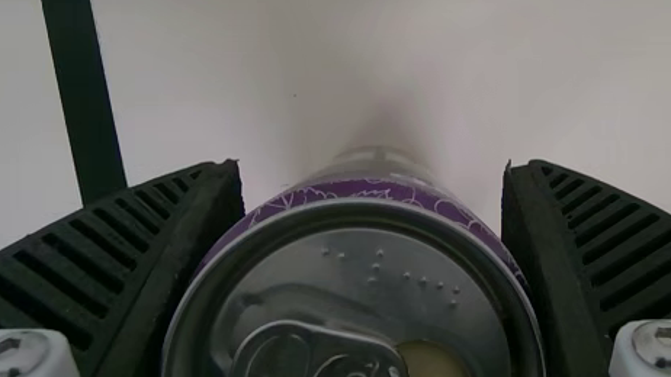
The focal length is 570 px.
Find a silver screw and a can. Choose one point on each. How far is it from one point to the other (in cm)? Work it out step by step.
Silver screw: at (664, 344), depth ≈ 6.4 cm
Can: at (353, 344), depth ≈ 7.5 cm
Gap in the image plane ≈ 3.7 cm
Depth gap = 7.5 − 6.4 = 1.1 cm
Total distance = √(gap in the image plane² + depth gap²) = √(3.7² + 1.1²) = 3.9 cm
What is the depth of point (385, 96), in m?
0.231
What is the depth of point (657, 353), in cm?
6.2
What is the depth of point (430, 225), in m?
0.082
